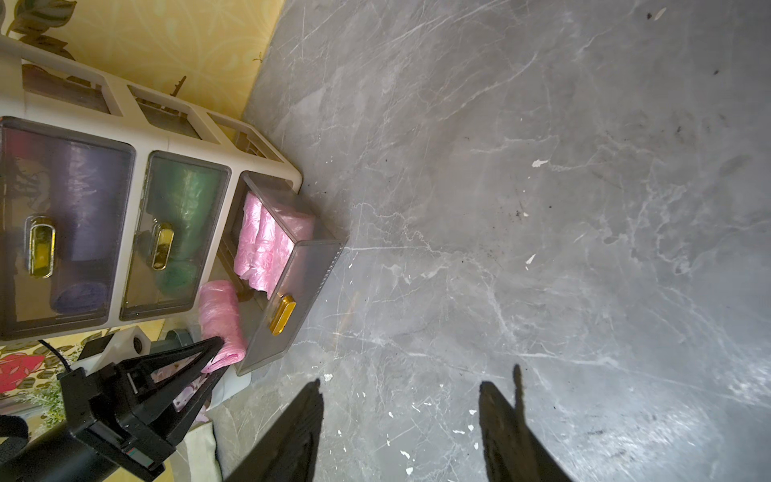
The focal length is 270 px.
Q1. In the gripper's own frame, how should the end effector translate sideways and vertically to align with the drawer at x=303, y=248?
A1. left by 3.5 inches, down by 1.3 inches

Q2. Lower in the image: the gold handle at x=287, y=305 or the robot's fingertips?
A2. the robot's fingertips

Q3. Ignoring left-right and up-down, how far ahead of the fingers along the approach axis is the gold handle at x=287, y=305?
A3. 6.7 inches

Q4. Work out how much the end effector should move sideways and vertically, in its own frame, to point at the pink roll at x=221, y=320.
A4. left by 7.3 inches, down by 4.3 inches

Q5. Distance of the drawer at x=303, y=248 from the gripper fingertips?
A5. 7.6 inches

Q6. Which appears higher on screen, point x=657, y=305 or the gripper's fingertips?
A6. point x=657, y=305

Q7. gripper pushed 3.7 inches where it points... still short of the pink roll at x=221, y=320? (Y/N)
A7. Y

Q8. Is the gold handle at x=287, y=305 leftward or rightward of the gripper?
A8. left

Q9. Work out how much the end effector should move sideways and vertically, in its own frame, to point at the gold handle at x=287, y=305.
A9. left by 4.6 inches, down by 3.9 inches

